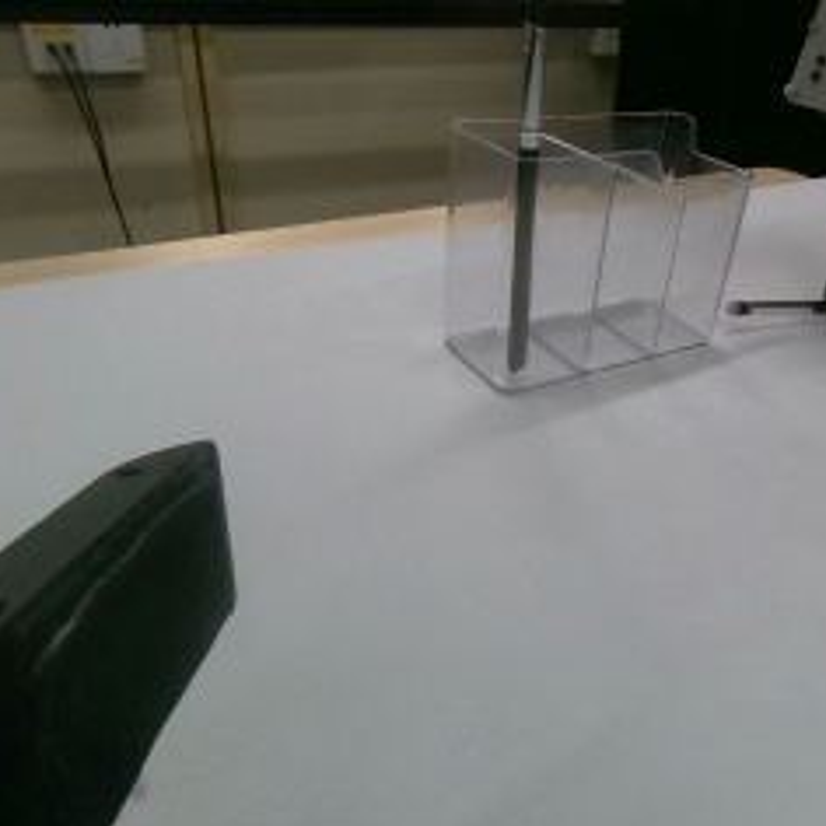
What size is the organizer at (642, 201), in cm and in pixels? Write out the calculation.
Actual size ≈ 12.9 cm
Edges: (449, 252), (729, 252)
Size in pixels = 729 - 449 = 280 px
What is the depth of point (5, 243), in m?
1.286
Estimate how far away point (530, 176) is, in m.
0.276
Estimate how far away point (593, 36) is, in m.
1.770
